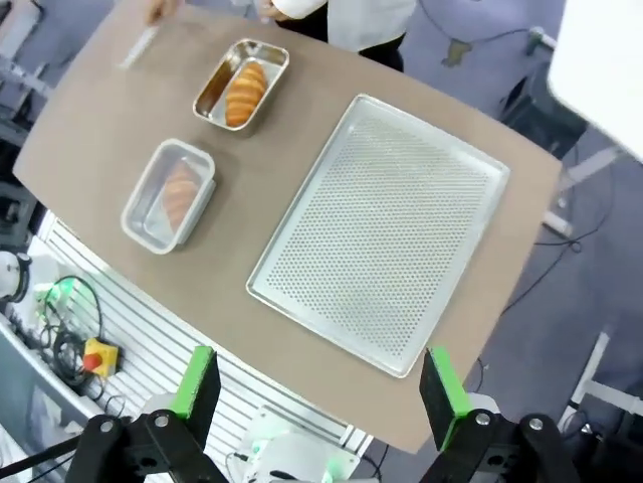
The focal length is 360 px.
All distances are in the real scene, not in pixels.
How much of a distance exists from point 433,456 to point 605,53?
1576mm

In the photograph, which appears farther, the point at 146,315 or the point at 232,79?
the point at 146,315

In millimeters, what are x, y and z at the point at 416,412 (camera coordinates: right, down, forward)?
(158, 275, 560)

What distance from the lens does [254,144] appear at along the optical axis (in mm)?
648

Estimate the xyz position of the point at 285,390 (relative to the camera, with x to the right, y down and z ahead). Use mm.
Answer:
(-77, 296, 722)

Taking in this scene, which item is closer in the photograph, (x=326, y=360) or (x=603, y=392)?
(x=326, y=360)

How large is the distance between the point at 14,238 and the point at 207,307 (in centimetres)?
175.9

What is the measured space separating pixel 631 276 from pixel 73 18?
3915mm

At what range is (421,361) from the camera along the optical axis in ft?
1.867

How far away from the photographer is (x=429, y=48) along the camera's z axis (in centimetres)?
157.5

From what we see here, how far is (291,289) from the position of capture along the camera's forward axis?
608 millimetres

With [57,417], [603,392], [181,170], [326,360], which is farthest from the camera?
[603,392]

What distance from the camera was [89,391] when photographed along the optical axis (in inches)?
30.34

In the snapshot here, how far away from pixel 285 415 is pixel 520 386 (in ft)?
3.818

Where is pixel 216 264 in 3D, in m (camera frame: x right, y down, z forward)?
(-0.188, 0.027, 0.630)

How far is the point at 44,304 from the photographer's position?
0.757m

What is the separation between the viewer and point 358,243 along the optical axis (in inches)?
23.83

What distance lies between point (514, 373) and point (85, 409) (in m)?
1.564

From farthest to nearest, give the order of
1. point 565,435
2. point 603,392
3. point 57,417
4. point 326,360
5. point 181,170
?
point 565,435, point 603,392, point 57,417, point 181,170, point 326,360

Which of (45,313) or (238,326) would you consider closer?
(238,326)

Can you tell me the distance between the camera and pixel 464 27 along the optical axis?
61.67 inches

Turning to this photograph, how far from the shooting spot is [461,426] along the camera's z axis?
8.7cm

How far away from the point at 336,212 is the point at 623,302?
1.624 m
